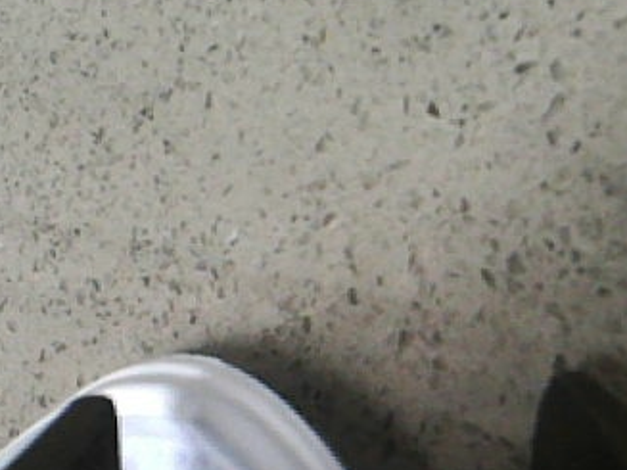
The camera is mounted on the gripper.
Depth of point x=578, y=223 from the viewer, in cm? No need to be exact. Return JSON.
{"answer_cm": 13}

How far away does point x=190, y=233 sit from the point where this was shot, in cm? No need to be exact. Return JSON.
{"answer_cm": 18}

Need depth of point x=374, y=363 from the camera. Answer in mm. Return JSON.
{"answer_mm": 152}

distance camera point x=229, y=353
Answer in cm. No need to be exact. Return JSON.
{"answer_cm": 17}

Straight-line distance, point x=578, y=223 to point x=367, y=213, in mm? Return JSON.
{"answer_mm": 37}

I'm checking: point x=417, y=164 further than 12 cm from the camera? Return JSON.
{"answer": true}

